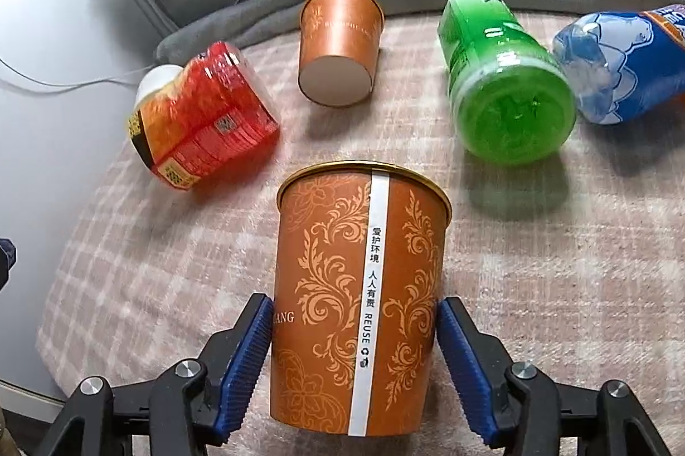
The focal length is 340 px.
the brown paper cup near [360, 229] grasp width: 0.05 m
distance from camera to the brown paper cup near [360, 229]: 0.10 m
